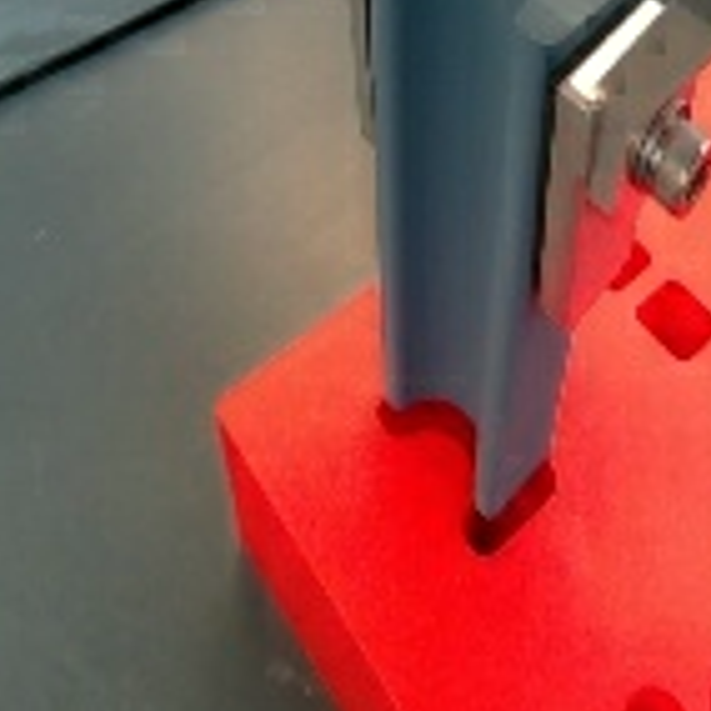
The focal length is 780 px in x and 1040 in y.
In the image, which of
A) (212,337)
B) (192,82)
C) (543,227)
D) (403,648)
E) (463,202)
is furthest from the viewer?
(192,82)

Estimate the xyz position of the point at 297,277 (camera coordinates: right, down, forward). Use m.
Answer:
(-0.021, -0.022, 0.294)

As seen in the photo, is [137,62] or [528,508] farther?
[137,62]

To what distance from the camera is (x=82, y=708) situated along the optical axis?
21.9cm

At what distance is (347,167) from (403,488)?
0.159m

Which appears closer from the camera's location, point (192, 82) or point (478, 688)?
point (478, 688)

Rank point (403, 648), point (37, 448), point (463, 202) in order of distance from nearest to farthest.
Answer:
point (463, 202), point (403, 648), point (37, 448)

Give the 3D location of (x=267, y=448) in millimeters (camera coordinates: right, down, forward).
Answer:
(-21, 17, 196)

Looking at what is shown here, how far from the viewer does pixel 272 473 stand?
7.58 inches

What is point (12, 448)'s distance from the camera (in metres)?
0.262

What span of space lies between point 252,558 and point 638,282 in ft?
0.421

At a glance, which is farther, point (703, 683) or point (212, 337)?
point (212, 337)

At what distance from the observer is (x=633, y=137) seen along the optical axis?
102mm

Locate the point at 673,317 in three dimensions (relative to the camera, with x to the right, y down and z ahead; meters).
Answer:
(0.093, -0.008, 0.220)

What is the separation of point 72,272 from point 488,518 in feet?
0.604

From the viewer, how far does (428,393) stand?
0.186m

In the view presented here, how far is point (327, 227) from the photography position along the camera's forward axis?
30.6 centimetres

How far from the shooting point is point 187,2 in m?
0.385

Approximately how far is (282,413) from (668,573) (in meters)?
0.098

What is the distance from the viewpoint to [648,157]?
103 mm

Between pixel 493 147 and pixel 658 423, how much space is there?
90 millimetres

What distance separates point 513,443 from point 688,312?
0.275ft

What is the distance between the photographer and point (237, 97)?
0.348m
